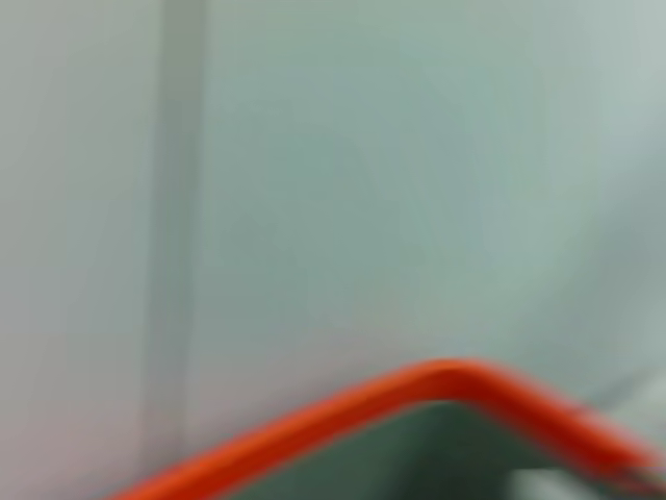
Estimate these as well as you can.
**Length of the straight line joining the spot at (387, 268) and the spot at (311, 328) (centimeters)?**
6.4cm

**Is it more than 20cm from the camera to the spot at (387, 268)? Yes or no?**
yes

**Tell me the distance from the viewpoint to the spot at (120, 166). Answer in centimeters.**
28.7cm

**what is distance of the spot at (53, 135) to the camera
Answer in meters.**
0.267m

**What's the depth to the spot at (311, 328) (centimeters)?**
38.8cm

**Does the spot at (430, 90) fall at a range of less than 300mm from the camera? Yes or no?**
no

